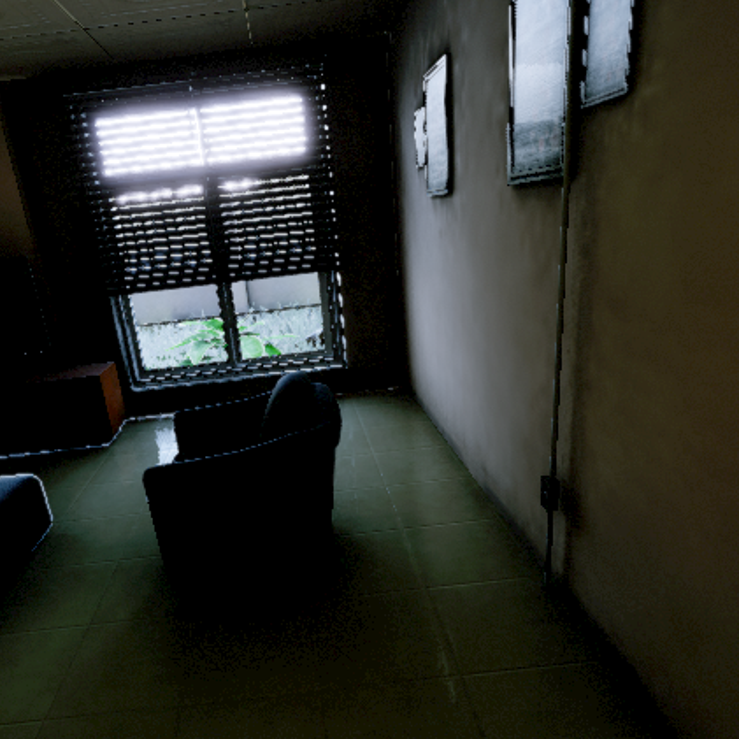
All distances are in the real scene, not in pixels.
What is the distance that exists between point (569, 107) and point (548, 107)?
0.69 ft

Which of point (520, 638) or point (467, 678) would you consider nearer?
point (467, 678)

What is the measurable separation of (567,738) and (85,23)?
426 centimetres

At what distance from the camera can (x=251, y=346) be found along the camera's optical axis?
6.72m

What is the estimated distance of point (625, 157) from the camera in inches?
68.8

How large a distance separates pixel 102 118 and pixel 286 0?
1.75m

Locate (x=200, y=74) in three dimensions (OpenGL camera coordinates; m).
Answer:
(-1.31, 2.23, -4.35)

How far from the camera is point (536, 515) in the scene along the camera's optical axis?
2.58m

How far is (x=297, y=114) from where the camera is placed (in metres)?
4.53

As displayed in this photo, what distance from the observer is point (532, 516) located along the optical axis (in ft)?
8.59

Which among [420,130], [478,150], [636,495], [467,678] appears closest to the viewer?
[636,495]

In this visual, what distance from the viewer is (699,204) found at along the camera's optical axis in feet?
4.85

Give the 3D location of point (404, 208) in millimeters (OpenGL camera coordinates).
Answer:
(242, 1250, -4637)

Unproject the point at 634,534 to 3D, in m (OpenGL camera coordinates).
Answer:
(0.81, -0.52, -1.83)

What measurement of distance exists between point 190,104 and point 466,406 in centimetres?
316

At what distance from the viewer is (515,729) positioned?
1760 millimetres

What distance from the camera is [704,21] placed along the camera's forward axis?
143 cm

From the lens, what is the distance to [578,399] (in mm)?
2120

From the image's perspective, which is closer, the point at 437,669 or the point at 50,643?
the point at 437,669

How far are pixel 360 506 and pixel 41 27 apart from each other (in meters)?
3.39

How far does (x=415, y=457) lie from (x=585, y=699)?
2.02 metres

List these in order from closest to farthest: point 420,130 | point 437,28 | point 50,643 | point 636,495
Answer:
point 636,495 < point 50,643 < point 437,28 < point 420,130

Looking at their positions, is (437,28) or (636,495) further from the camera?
(437,28)
